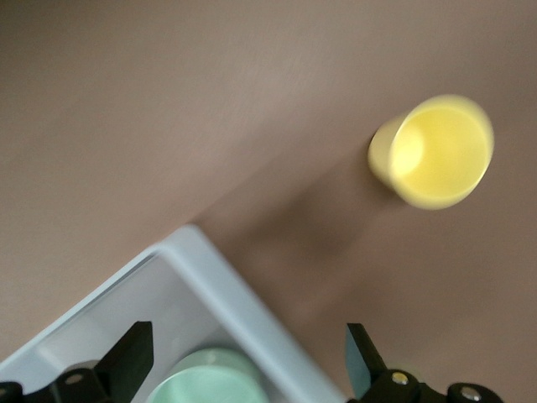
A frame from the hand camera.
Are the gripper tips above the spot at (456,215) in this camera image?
No.

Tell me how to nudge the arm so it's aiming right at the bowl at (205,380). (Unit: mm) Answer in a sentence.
Lining the jaws up with the bowl at (205,380) requires a translation of 60 mm to the left and 140 mm down.

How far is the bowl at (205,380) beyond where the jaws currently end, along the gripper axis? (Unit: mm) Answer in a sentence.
Ignoring sideways offset, the bowl at (205,380) is ahead of the fingertips along the approach axis by 169 mm.

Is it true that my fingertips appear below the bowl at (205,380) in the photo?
No.

